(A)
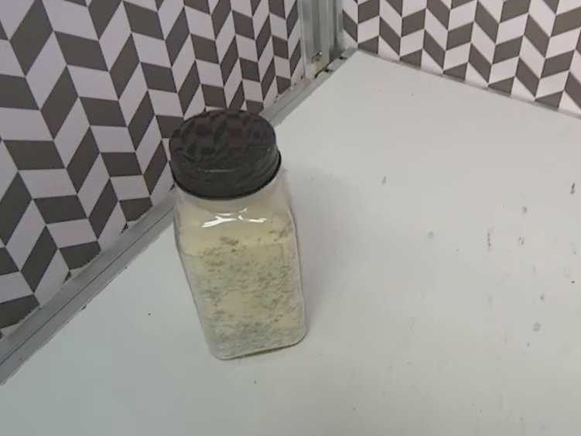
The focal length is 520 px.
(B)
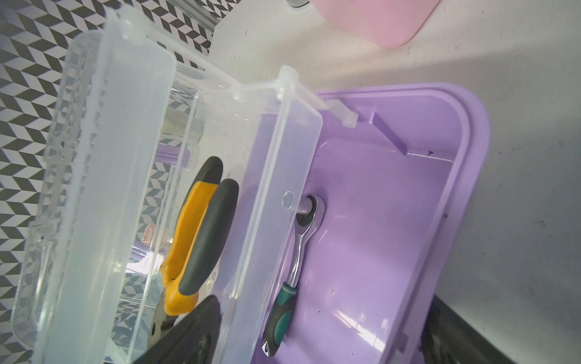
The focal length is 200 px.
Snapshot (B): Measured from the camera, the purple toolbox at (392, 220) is 15.2 centimeters away.
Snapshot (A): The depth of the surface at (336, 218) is 37.2 centimeters.
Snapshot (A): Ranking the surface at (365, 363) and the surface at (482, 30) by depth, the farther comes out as the surface at (482, 30).
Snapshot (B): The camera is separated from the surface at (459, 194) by 7.2 centimeters.
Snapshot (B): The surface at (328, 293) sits 17.6 centimeters from the camera.
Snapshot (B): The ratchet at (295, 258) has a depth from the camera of 19.5 centimeters.
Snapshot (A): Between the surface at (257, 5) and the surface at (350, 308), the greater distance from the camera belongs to the surface at (257, 5).
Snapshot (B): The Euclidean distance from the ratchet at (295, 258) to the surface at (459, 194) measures 14.9 centimeters.
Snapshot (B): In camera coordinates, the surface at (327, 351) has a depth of 16.6 centimeters.
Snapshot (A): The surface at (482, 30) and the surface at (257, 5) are 21.4 centimeters apart.
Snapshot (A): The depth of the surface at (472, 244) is 34.6 centimeters.
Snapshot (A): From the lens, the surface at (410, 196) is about 38.4 centimeters away.
